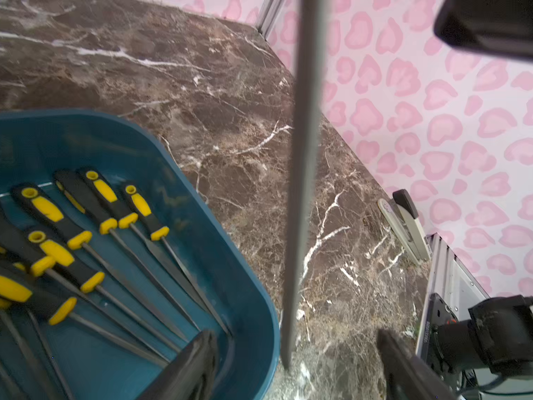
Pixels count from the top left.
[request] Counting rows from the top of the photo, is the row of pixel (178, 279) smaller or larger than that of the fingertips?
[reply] smaller
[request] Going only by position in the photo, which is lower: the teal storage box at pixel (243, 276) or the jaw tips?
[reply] the jaw tips
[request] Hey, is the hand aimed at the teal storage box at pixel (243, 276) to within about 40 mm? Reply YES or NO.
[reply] NO
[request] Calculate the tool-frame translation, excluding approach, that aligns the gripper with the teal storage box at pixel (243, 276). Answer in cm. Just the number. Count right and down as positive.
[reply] -4.6, 5.4
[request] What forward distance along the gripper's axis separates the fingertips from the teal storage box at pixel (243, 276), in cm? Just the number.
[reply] 9.7
